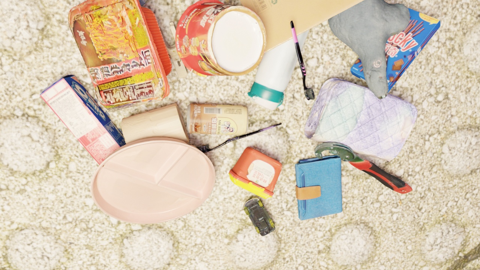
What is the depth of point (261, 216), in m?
0.727
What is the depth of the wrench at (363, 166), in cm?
72.7
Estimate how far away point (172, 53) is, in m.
0.627
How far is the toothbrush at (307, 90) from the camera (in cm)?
63.7
